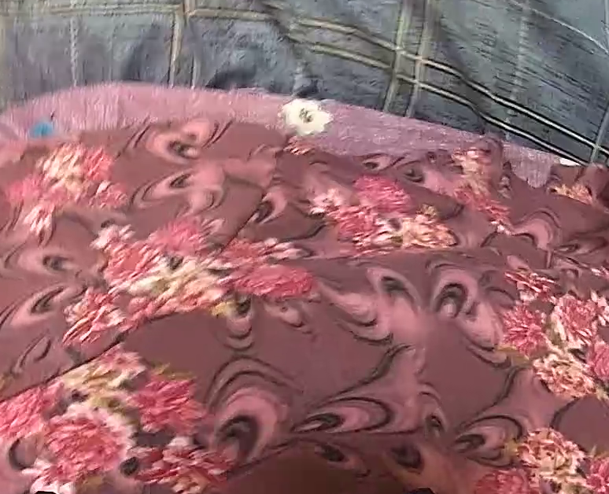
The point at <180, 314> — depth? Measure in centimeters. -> 17 cm
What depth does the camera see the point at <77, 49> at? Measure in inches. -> 11 in
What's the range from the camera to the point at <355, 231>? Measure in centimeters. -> 24 cm
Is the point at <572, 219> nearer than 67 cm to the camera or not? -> yes
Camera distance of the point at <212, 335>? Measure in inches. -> 7 in
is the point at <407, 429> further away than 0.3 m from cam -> no
